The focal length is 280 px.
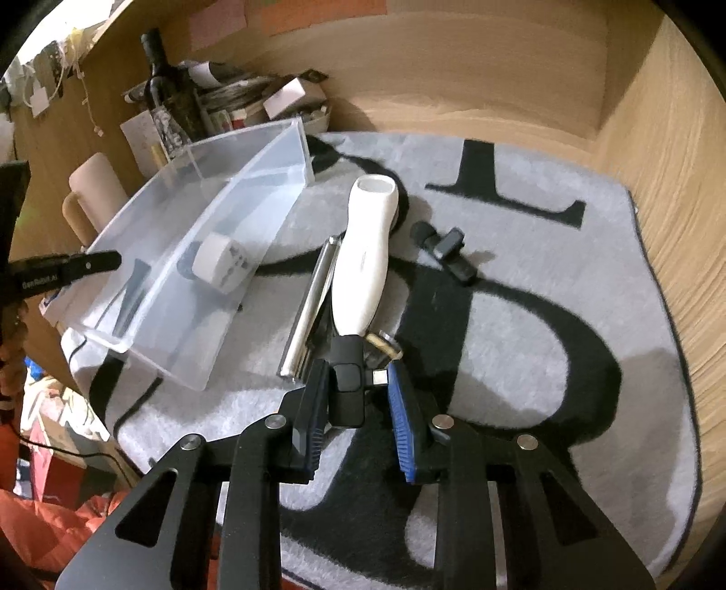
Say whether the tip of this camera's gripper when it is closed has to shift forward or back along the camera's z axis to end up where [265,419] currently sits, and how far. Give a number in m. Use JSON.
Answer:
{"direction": "back", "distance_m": 0.050}

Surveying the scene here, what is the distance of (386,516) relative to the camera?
10.0 centimetres

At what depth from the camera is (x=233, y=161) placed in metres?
0.281

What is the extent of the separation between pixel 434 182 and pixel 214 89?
1.226 feet

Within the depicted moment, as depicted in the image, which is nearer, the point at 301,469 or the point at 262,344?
the point at 301,469

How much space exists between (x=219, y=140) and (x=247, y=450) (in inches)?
12.80

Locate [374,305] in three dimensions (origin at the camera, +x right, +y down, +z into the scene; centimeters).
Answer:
(1.1, 0.2, 16.2)

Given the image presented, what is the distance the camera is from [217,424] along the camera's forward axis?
0.462 feet

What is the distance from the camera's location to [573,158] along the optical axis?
0.952 feet

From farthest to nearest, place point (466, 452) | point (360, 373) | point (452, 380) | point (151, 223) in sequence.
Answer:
point (151, 223)
point (452, 380)
point (360, 373)
point (466, 452)

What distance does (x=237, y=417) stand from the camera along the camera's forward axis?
0.142 m

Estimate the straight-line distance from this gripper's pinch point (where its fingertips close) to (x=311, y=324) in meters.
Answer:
0.048

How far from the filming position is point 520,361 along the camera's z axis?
13.9cm

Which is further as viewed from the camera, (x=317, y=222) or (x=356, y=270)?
(x=317, y=222)

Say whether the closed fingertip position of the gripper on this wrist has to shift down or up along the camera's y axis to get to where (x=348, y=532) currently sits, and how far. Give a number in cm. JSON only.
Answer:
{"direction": "down", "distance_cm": 7.1}

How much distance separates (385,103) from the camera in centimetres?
35.4

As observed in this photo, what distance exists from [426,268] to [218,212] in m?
0.145

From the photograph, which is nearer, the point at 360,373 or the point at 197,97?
the point at 360,373

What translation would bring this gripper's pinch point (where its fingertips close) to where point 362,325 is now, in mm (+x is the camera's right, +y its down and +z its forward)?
(2, -23, 26)

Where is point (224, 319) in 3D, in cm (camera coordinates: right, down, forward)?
(-9.1, 1.2, 17.9)

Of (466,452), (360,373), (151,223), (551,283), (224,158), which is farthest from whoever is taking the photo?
(224,158)

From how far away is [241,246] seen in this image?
189 millimetres

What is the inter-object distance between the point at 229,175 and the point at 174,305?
0.240m

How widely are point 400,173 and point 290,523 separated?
31.4 cm

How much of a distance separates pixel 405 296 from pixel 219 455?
14.3 centimetres

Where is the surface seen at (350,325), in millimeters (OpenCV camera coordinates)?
(-3, 13, 154)

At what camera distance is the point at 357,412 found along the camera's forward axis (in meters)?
0.112
